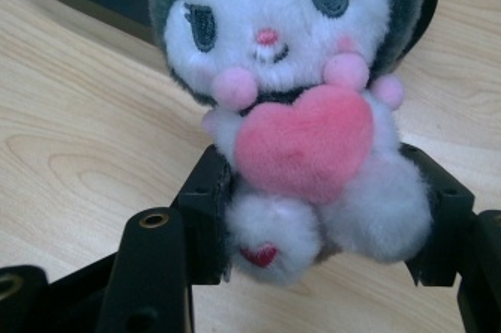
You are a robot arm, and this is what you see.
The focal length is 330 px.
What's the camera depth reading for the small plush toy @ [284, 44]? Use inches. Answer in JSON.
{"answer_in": 2.9}
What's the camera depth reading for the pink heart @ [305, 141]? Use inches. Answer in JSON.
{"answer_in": 2.7}
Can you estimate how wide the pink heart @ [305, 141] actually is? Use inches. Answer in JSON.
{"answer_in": 1.1}
